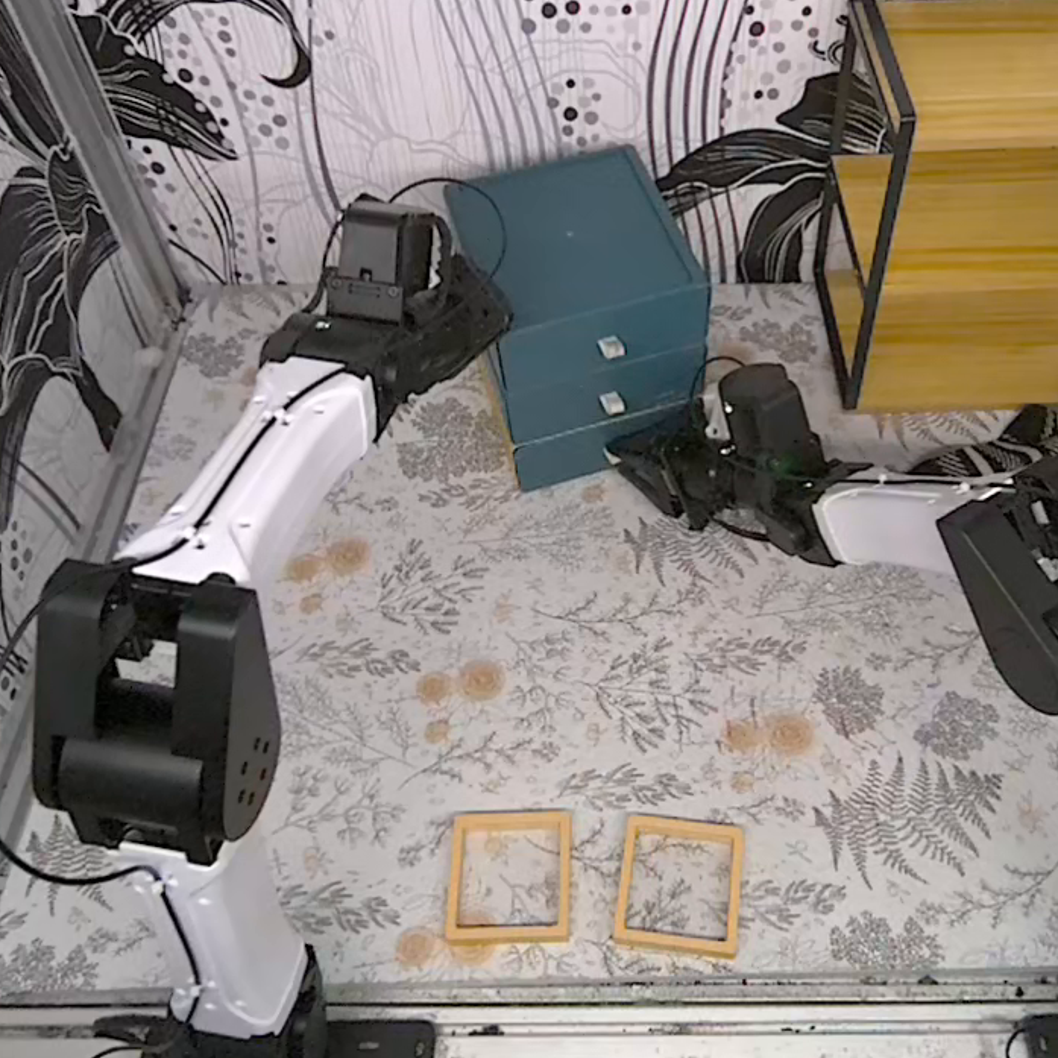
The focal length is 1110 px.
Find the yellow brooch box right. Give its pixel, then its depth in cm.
(682, 881), 84.0 cm
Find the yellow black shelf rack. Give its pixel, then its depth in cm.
(1023, 195), 108.2 cm
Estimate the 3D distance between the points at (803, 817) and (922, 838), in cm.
9.1
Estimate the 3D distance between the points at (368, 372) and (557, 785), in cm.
41.7
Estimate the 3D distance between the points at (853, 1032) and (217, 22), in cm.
98.6
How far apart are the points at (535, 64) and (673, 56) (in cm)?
13.2
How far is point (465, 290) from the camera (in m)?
0.82
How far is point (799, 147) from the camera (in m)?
1.14
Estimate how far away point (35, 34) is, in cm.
99.1
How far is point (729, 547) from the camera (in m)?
1.02
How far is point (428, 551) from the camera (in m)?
1.02
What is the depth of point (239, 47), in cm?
104.0
